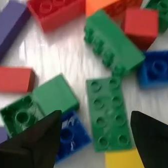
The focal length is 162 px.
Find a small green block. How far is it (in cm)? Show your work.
Location: (57, 95)
Edges: (45, 82), (64, 114)
Size in the image = √((64 − 45)² + (114 − 82)²) = 37 px
Actual size ≈ 3.1 cm
Depth = focal length × actual size / size in the image = 162 × 3.1 / 37 = 13.6 cm
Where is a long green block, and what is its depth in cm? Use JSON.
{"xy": [107, 114], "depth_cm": 14.3}
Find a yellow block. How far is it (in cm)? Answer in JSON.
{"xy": [126, 166], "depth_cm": 13.3}
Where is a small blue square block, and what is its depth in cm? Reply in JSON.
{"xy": [72, 134], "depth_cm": 13.4}
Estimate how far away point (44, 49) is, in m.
0.181
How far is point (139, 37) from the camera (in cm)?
15.1
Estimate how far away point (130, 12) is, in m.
0.153
